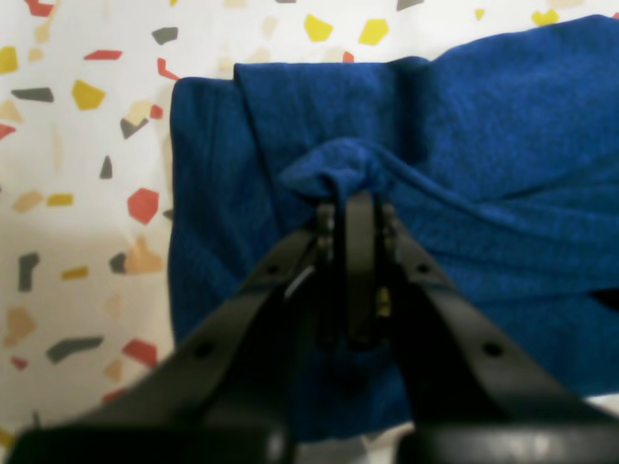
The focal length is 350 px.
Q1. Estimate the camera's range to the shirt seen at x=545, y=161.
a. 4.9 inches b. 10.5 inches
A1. a.

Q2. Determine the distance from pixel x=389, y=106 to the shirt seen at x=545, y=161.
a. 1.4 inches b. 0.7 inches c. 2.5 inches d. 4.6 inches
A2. c.

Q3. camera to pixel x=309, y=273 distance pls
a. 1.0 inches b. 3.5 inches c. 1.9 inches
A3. b.

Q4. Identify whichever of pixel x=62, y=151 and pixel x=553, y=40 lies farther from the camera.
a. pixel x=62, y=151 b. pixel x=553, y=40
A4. a.

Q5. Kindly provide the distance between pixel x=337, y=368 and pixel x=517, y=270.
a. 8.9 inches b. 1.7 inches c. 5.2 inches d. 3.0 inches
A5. d.

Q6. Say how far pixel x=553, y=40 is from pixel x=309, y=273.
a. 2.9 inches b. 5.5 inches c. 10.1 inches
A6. b.

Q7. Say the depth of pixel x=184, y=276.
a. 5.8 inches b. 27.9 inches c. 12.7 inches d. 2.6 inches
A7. a.

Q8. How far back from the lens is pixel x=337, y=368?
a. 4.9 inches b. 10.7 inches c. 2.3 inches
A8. a.

